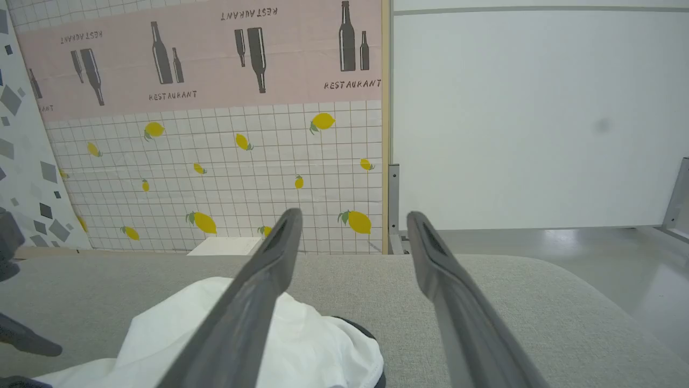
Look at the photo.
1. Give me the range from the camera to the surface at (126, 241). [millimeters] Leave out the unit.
1106
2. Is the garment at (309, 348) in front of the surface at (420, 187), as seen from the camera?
yes
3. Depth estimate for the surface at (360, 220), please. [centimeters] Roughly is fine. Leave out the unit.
97
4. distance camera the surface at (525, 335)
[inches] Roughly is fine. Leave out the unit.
11
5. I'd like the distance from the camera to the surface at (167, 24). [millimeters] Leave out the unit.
816
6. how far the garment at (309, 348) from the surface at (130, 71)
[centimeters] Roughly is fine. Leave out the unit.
109
